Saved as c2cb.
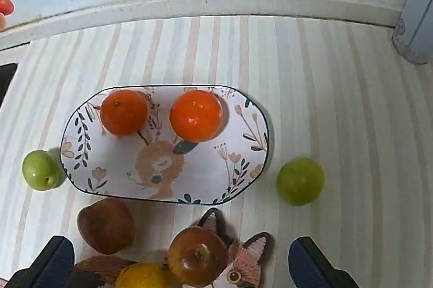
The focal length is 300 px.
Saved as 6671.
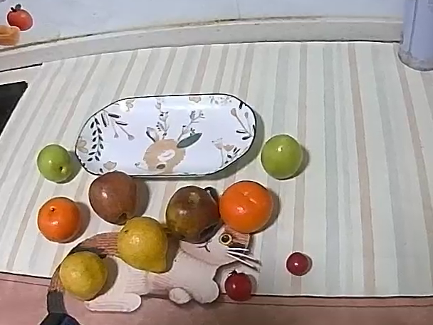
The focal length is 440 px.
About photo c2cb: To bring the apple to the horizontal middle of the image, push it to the right.
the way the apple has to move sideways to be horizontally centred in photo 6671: right.
